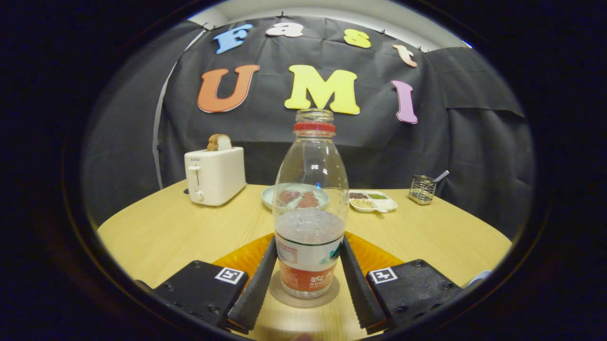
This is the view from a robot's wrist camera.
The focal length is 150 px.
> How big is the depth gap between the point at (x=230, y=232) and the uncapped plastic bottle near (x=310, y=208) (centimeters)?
16.8 cm
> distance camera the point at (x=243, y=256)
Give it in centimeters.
9.2 cm
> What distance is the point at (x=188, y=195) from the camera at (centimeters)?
40.7 cm
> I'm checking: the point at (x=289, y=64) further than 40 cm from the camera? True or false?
true
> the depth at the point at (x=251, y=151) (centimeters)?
60.9 cm
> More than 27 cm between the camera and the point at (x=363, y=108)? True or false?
true
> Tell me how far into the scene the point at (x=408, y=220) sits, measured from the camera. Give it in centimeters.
32.7 cm
